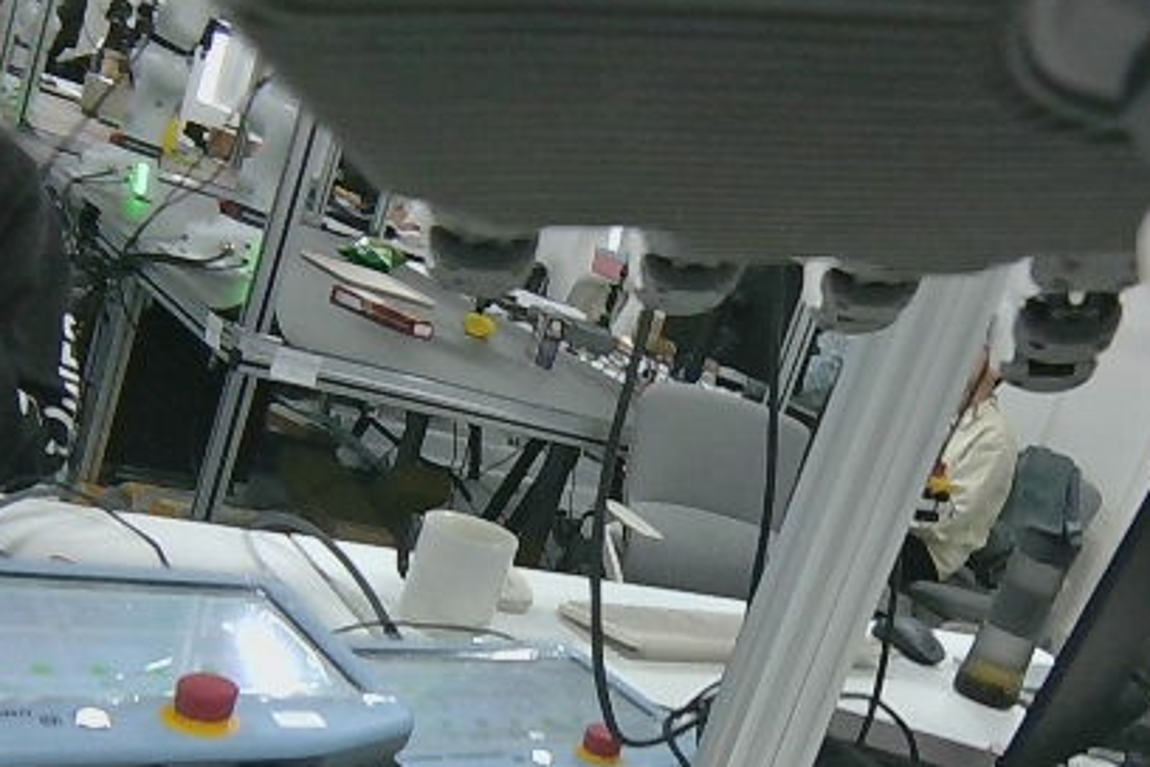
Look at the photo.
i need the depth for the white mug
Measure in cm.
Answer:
Close to 117.3 centimetres.
